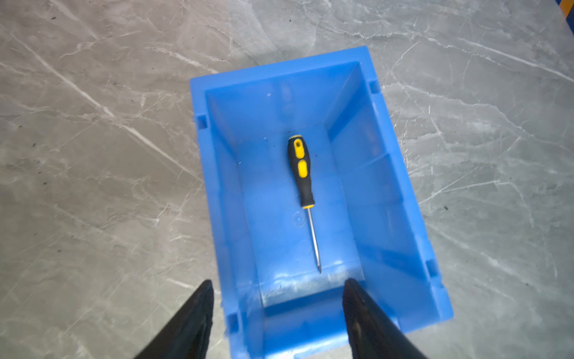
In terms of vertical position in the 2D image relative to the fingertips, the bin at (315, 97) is further up.
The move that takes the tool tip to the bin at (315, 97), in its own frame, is 0.04 meters to the right, 0.06 meters up and 0.16 meters forward.
